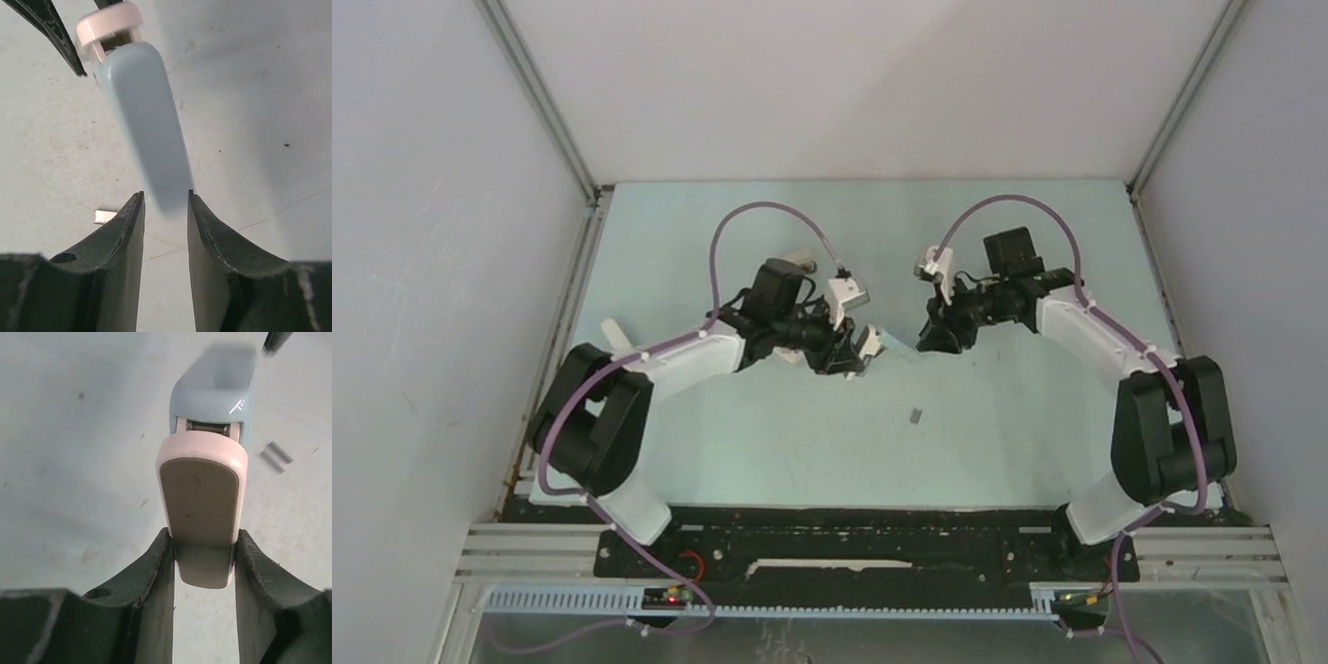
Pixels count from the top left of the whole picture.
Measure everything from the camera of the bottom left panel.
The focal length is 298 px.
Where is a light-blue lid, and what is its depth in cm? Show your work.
Position in the image: (214, 394)
Edge pixels: (173, 388), (250, 395)
Size in the image = sqrt((250 - 173)^2 + (395 - 388)^2) = 77 px
Physical size: about 2.5 cm
Depth = focal length * physical size / size in the image = 298 * 2.5 / 77 = 9.7 cm
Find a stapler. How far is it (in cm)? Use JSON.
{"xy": [202, 480], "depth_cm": 9.3}
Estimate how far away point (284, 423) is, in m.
0.273
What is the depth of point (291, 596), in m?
0.068
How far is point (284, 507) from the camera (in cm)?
26.1
